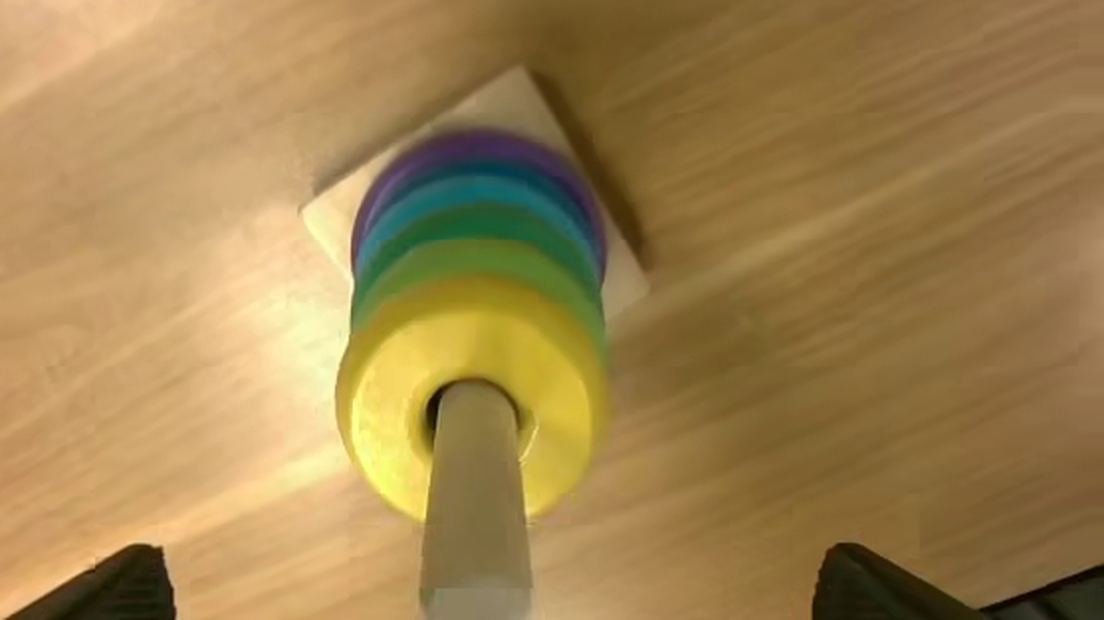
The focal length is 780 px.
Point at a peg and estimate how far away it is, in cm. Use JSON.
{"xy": [476, 523], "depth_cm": 10.0}
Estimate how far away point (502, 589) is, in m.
0.09
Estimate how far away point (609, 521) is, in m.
0.31
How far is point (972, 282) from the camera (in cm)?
27.5
